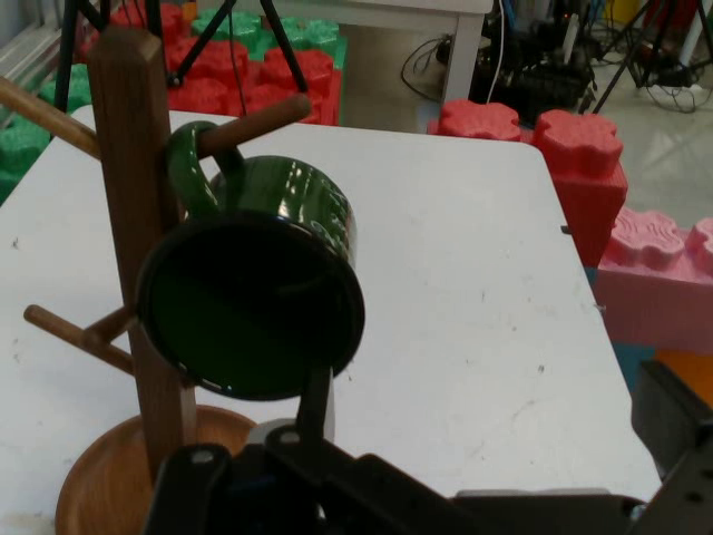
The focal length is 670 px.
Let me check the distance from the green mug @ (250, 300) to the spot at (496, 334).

About 33.2 cm, straight-line.

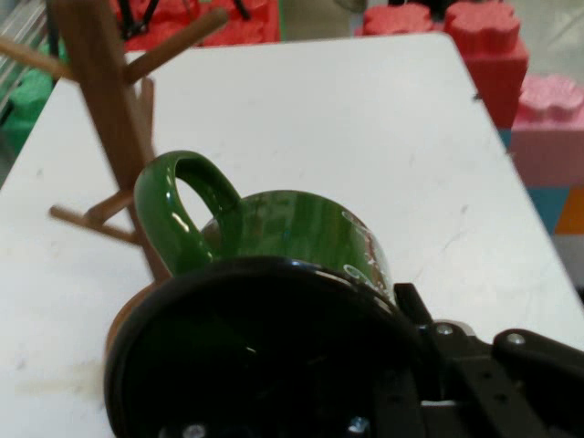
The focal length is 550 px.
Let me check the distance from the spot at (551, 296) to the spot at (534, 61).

About 170.1 cm, straight-line.

